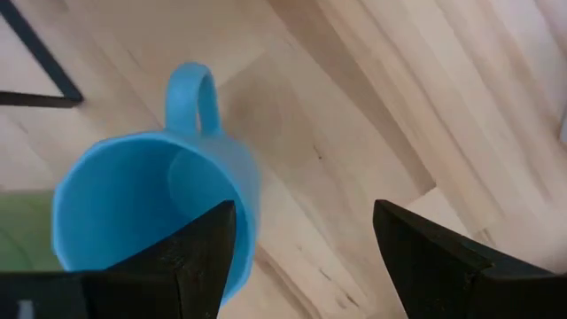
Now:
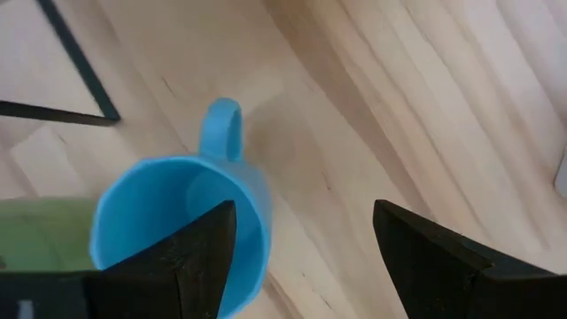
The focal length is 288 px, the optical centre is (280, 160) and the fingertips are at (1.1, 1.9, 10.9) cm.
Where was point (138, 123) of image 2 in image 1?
[104, 102]
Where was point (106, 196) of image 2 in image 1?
[63, 184]
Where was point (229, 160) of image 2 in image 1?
[204, 135]
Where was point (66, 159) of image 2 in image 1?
[29, 146]
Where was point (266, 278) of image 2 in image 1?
[259, 255]
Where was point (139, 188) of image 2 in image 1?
[101, 173]
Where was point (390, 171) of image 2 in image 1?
[384, 133]
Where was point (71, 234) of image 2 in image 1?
[37, 230]
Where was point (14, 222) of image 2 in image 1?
out of view
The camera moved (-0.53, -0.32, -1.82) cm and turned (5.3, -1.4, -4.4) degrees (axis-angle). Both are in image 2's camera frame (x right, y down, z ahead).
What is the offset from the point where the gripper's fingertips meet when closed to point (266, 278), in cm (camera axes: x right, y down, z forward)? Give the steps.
Same point in image 1: (259, 255)
Lens distortion: small
Corrected for the turn = (259, 255) rotated by (-5.3, 1.4, 4.4) degrees = (257, 284)
Shift in x = 257 − 266 = -9 px, too small to triangulate
Depth ≈ 23.7 cm
Right of the camera = (x − centre x) × depth ÷ focal length = (266 − 280) × 23.7 ÷ 288 = -1.2 cm
Down from the camera = (y − centre y) × depth ÷ focal length = (278 − 160) × 23.7 ÷ 288 = 9.7 cm
From the fingertips = (right, down, depth) − fingertips = (-1.2, 9.7, 23.7) − (1.1, 1.9, 10.9) = (-2.3, 7.8, 12.8) cm
Between the fingers? no
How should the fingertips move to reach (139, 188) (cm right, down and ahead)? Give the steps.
Same point in image 1: (101, 173)
Lens distortion: small
Corrected for the turn = (101, 173) rotated by (-5.3, 1.4, 4.4) degrees = (108, 186)
Shift in x = 108 − 139 = -31 px
Pixels from centre = 108 − 280 = -172 px
Depth = (focal length × move right − pixels from centre × move ahead) ÷ shift = (288 × (-0.53) − (-172) × (-1.82)) ÷ (-31) = (-152.64 − 313.04) ÷ (-31) = -465.68 ÷ (-31) = 15.0 cm
Right of the camera = (x − centre x) × depth ÷ focal length = (139 − 280) × 15.0 ÷ 288 = -7.3 cm
Down from the camera = (y − centre y) × depth ÷ focal length = (188 − 160) × 15.0 ÷ 288 = 1.5 cm
From the fingertips = (right, down, depth) − fingertips = (-7.3, 1.5, 15.0) − (1.1, 1.9, 10.9) = (-8.4, -0.4, 4.1) cm
Between the fingers? no
